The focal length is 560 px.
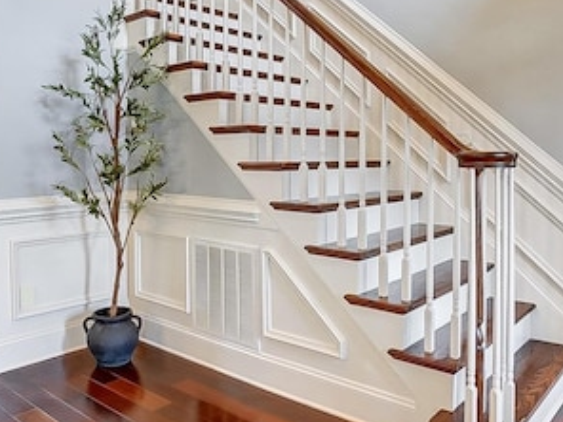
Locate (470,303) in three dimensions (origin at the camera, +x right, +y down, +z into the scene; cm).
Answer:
(66, 31, 195)

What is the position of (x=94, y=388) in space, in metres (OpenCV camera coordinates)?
(-0.91, 0.86, 2.91)

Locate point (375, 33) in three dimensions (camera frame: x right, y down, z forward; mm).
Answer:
(579, -1093, 3314)

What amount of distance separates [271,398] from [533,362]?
1235 millimetres

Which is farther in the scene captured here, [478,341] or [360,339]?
[360,339]

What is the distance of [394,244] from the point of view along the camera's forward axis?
256cm

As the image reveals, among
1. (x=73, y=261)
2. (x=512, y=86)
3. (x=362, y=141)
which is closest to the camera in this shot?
(x=362, y=141)

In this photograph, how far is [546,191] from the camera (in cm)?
282

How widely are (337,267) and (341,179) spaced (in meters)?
0.41

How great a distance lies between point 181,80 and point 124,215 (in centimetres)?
96

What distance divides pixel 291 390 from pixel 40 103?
206 cm

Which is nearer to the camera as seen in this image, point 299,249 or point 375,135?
point 299,249

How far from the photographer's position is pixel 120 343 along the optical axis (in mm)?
3107

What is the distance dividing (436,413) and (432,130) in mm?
1077

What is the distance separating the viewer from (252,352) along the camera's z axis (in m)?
2.93

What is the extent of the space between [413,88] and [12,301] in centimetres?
253

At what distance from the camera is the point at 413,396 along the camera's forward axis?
7.54 feet

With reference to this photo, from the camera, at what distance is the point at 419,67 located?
3.15 m

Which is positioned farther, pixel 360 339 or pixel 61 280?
pixel 61 280

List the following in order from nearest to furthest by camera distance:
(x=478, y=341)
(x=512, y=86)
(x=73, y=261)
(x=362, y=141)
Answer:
(x=478, y=341) < (x=362, y=141) < (x=512, y=86) < (x=73, y=261)

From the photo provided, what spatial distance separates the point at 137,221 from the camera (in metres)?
3.54

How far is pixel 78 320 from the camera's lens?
11.3ft

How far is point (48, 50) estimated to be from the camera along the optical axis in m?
3.16
